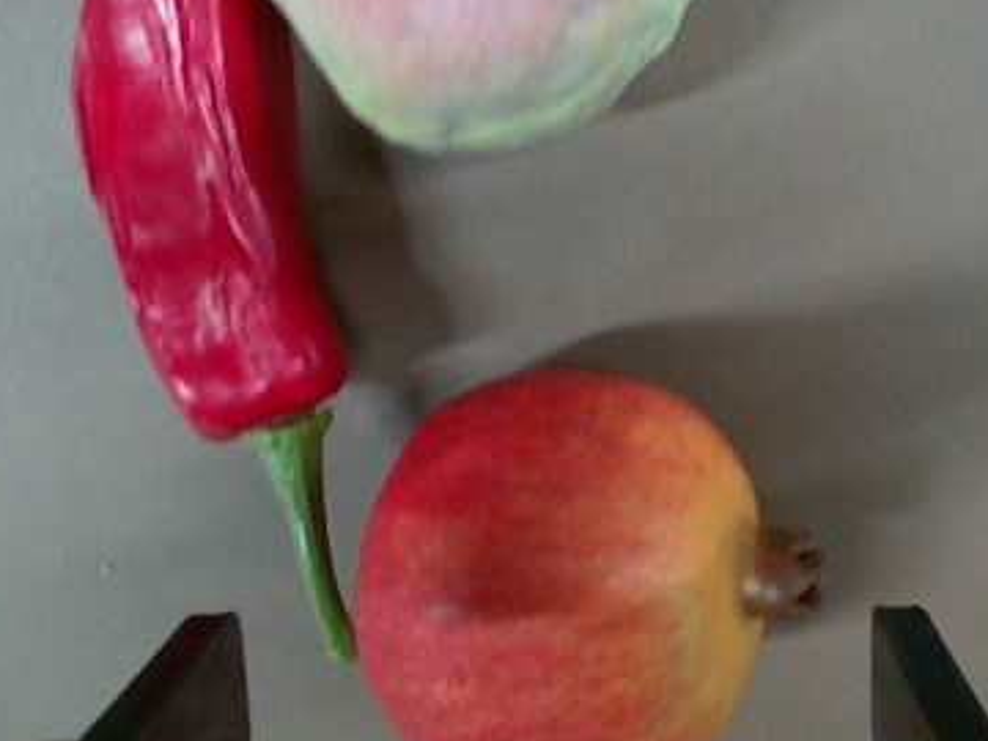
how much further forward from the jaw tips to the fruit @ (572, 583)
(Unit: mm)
8 mm
